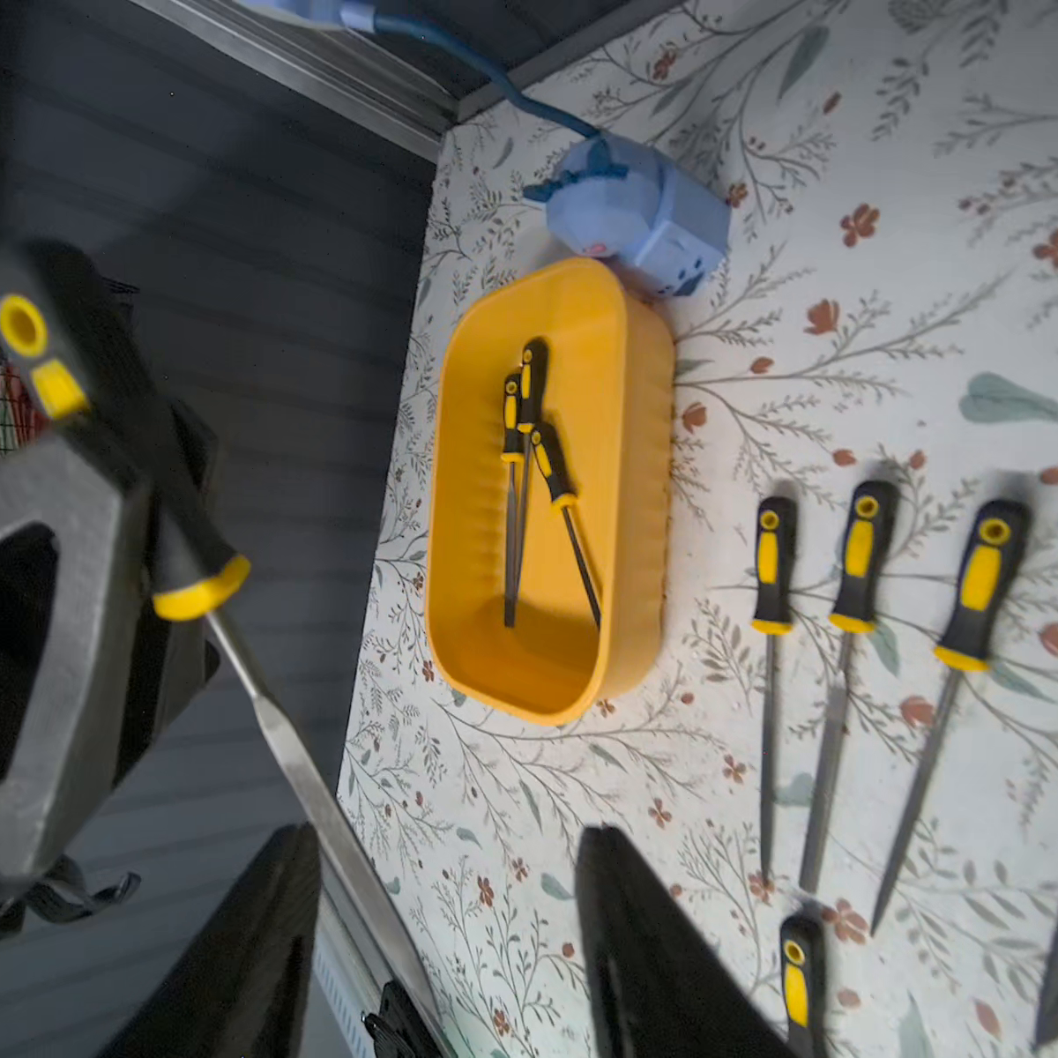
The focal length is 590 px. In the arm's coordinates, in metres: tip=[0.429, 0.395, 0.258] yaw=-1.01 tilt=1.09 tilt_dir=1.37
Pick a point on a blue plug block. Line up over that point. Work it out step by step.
Blue plug block: at (640, 219)
Where the gripper would land: (956, 733)
Offset right in the image ≈ -0.078 m
Offset up in the image ≈ 0.230 m
Image right, in the arm's axes = (cos(yaw), sin(yaw)) = (cos(-1.01), sin(-1.01)) = (0.532, -0.847)
Image up, in the arm's axes = (-sin(yaw), cos(yaw)) = (0.847, 0.532)
Move = offset right × image right + offset up × image up = -0.078 × (0.532, -0.847) + 0.230 × (0.847, 0.532) = (0.153, 0.188) m
New position = tip + move = (0.429, 0.395) + (0.153, 0.188) = (0.582, 0.583) m
Distance to move = √(0.153² + 0.188²) = 0.242 m
Already lined up (within 0.02 m)? 0.242 ≥ 0.02, so no
